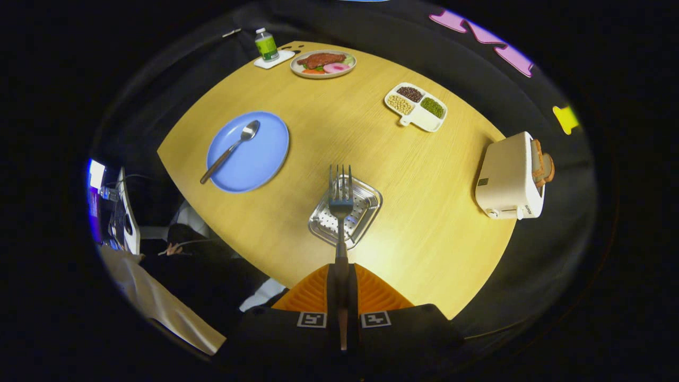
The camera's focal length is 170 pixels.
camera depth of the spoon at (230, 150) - 0.304 m.
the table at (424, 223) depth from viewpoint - 0.314 m.
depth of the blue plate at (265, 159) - 0.320 m.
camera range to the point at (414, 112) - 0.340 m.
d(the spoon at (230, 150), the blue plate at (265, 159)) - 0.091 m.
